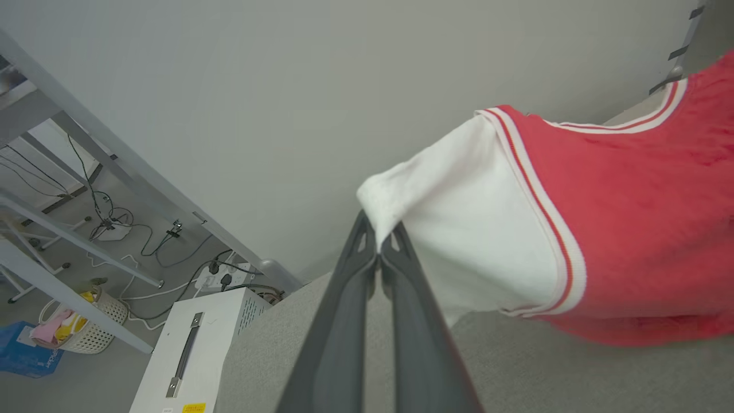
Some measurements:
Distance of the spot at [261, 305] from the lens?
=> 80.8 centimetres
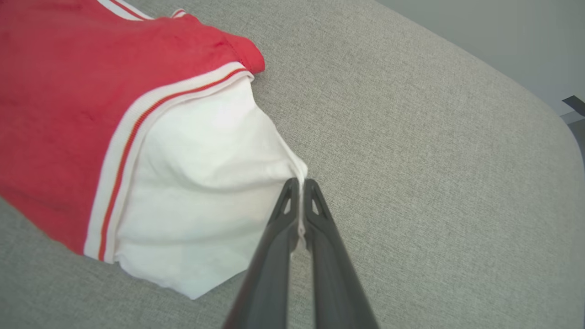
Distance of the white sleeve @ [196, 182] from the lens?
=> 11.9 centimetres
